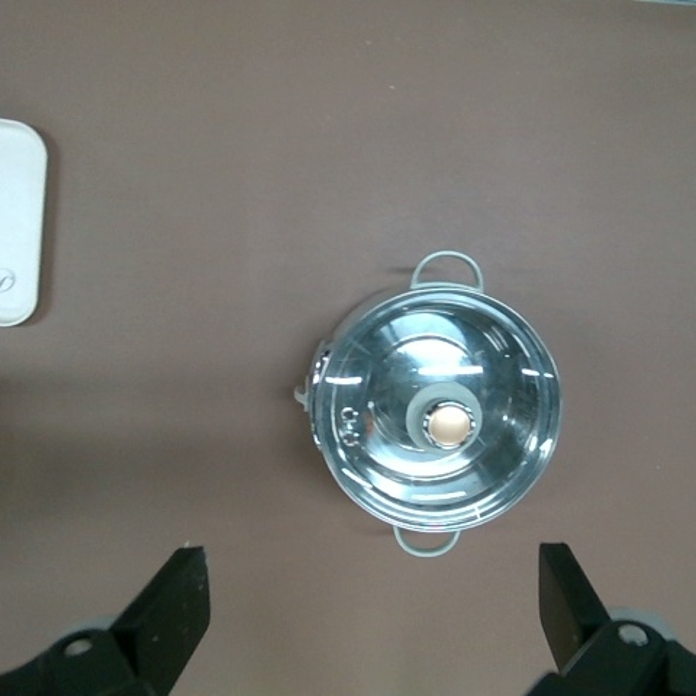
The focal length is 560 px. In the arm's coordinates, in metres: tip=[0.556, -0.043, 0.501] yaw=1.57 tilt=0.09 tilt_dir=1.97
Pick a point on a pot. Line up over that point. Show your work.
Pot: pixel (431, 395)
Going straight down, the gripper lands at: (363, 374)
Offset right in the picture: about 0.062 m
Offset up in the picture: about -0.010 m
Picture right, in the arm's axes = (cos(yaw), sin(yaw)) = (cos(1.57), sin(1.57)) = (0.001, 1.000)
Picture up, in the arm's axes = (-sin(yaw), cos(yaw)) = (-1.000, 0.001)
Move = offset right * picture right + offset up * picture up = 0.062 * (0.001, 1.000) + (-0.010) * (-1.000, 0.001) = (0.010, 0.062) m
New position = tip + move = (0.556, -0.043) + (0.010, 0.062) = (0.566, 0.019) m
Length of the move = sqrt(0.010^2 + 0.062^2) = 0.063 m
Lined up already (within 0.02 m)? 0.063 >= 0.02, so no
